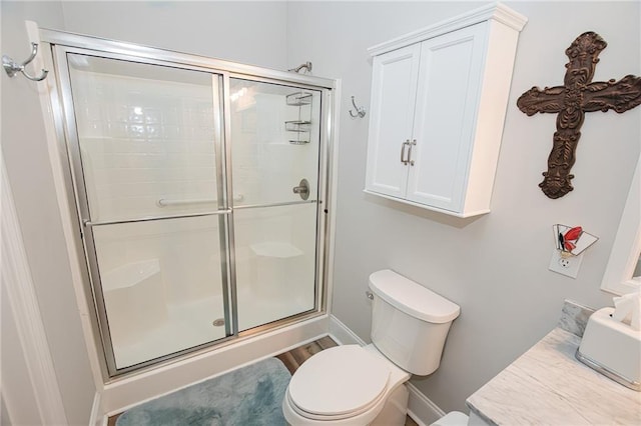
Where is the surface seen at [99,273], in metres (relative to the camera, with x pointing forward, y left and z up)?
(1.50, 1.13, -0.31)

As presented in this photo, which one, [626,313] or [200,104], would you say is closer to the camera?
[626,313]

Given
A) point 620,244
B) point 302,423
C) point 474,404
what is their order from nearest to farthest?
point 474,404 < point 620,244 < point 302,423

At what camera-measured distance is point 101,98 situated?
1.82 meters

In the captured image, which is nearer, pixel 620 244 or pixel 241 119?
pixel 620 244

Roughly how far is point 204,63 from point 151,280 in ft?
5.02

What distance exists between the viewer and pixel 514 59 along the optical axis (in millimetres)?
1037

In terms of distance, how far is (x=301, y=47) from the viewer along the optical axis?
2219 millimetres

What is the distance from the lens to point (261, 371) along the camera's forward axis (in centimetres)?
188

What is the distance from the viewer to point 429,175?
1.19 meters

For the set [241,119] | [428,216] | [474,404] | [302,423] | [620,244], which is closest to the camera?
[474,404]

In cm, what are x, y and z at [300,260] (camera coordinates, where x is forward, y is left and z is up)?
(239, 16, -39)

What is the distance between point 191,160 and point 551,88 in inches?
83.9

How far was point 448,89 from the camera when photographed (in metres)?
1.08

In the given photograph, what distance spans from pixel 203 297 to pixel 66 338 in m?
1.16

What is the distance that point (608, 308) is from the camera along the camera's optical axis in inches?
35.1

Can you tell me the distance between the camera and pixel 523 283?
111cm

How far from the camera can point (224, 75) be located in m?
1.60

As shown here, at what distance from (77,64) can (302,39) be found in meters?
1.42

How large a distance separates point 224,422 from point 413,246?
1.34 metres

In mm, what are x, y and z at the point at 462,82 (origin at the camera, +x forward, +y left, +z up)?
(1044, -503, 464)

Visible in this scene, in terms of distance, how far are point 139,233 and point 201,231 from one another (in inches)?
16.6

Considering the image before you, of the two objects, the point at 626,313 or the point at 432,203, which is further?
the point at 432,203
